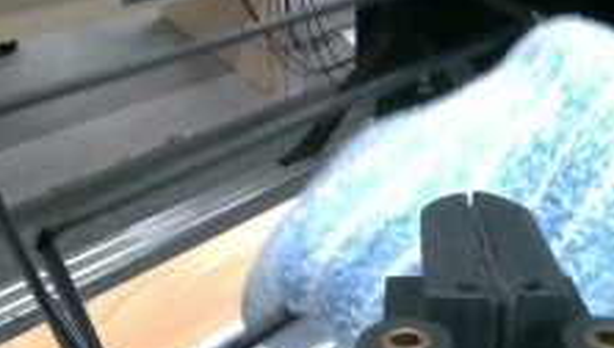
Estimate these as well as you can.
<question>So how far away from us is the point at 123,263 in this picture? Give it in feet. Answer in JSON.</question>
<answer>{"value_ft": 4.4}</answer>
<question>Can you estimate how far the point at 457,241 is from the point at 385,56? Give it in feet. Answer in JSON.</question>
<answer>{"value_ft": 5.0}</answer>
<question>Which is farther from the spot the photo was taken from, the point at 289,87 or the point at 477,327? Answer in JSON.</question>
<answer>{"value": "point at 289,87"}</answer>
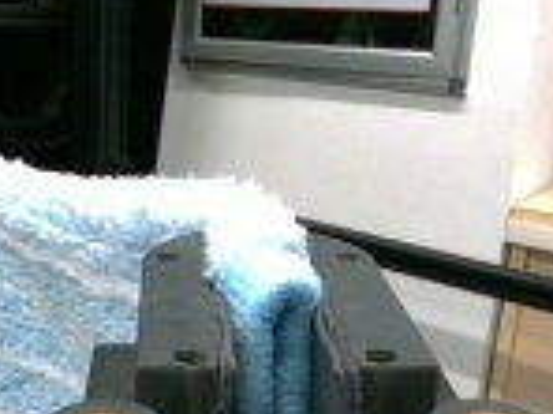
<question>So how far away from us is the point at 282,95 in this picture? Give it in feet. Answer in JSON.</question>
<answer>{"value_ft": 5.4}</answer>
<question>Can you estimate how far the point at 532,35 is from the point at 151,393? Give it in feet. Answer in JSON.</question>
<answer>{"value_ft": 4.6}</answer>
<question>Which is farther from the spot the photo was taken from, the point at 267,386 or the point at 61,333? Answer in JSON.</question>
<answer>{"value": "point at 61,333"}</answer>
